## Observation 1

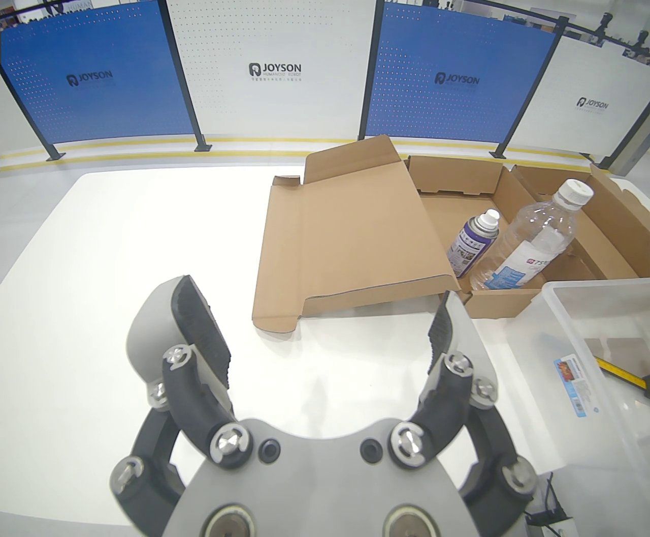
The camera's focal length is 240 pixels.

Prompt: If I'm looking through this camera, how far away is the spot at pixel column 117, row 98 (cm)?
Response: about 183 cm

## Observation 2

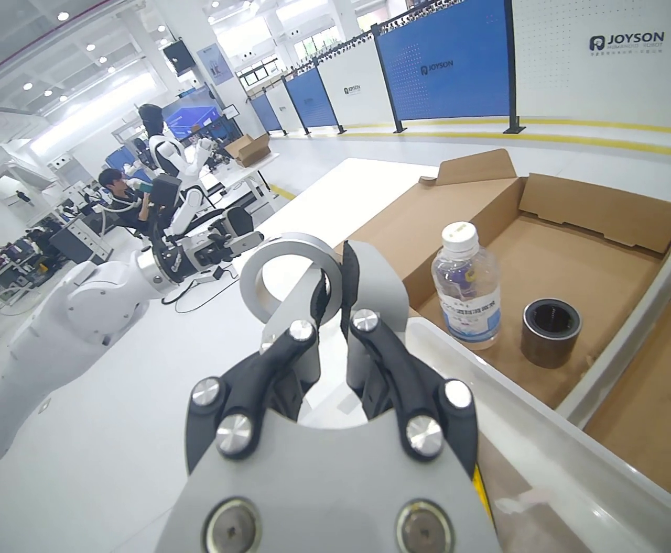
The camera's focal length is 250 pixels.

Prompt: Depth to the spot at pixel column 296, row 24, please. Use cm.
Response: about 491 cm

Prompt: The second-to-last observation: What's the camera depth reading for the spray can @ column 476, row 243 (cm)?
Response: about 32 cm

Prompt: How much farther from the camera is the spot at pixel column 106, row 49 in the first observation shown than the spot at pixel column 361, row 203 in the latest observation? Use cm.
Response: 85 cm

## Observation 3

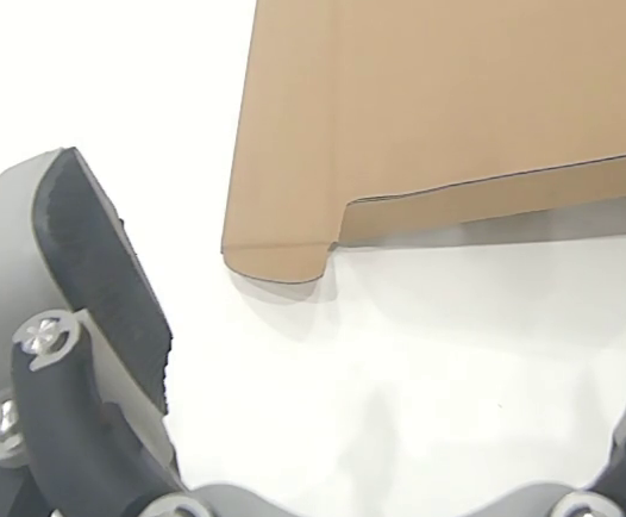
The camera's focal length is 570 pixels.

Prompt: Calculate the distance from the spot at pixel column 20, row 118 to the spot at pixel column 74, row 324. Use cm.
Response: about 36 cm

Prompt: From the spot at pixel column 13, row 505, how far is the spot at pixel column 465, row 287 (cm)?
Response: about 27 cm

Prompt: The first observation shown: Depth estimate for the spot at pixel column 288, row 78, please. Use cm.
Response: about 182 cm

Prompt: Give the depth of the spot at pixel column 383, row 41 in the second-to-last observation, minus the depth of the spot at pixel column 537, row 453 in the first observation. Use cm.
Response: 228 cm

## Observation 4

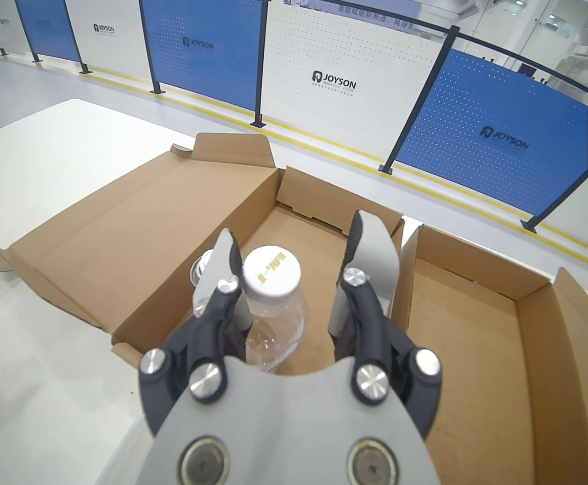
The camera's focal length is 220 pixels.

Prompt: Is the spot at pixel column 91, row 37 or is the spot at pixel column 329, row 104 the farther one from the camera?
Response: the spot at pixel column 91, row 37

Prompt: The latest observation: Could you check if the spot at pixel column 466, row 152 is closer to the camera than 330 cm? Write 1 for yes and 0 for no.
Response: 1

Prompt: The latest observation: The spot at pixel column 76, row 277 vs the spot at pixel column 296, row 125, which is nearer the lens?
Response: the spot at pixel column 76, row 277

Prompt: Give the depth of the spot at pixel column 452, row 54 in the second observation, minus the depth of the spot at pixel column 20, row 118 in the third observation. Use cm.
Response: 169 cm

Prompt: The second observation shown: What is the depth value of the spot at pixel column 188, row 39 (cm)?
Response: about 439 cm

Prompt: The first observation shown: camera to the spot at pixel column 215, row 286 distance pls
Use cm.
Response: about 36 cm

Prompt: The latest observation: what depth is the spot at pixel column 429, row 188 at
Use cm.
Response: about 202 cm

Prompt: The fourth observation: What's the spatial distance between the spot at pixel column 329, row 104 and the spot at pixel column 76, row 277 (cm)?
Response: about 222 cm

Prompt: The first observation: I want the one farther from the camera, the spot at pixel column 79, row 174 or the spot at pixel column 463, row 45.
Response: the spot at pixel column 79, row 174

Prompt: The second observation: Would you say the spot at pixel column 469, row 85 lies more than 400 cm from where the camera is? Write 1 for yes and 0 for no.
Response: 0

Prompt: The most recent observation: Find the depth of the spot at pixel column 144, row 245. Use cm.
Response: about 25 cm

